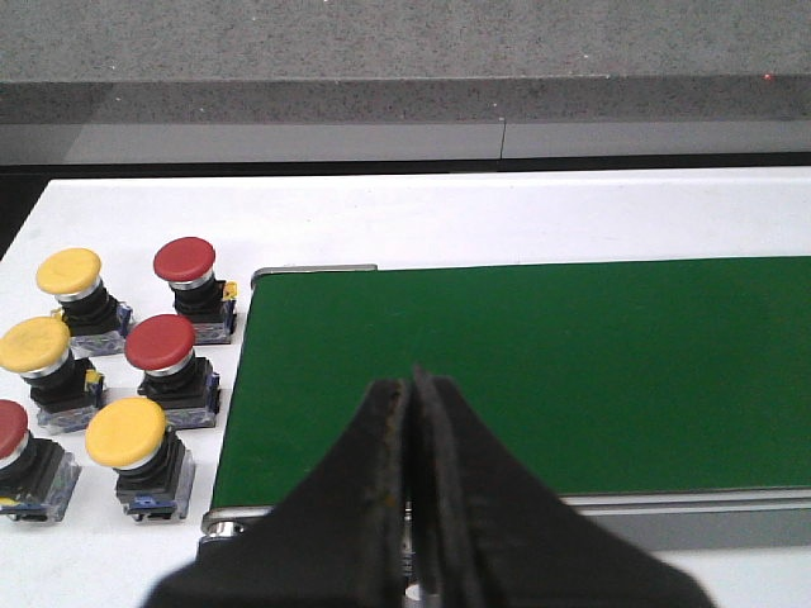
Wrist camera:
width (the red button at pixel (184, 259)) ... 37 mm
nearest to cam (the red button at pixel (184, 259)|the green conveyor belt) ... the green conveyor belt
